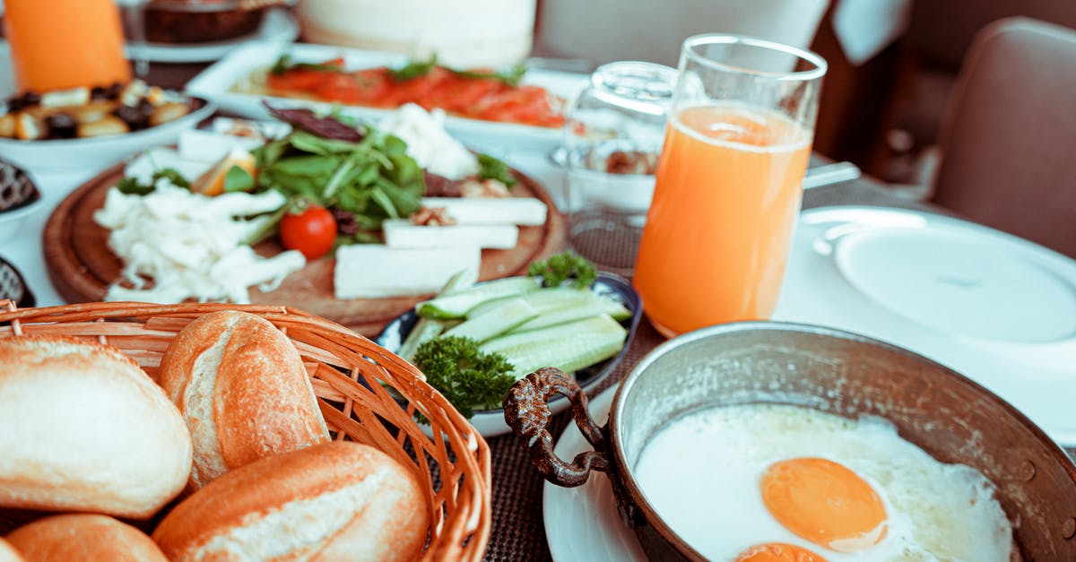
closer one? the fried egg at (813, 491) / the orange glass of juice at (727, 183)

fried egg

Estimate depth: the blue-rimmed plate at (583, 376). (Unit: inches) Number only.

18.0

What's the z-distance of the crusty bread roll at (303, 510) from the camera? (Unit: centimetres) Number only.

31.3

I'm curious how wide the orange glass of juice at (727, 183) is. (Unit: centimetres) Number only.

7.0

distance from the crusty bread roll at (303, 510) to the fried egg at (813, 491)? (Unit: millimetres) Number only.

195

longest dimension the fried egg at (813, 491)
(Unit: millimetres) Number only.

149

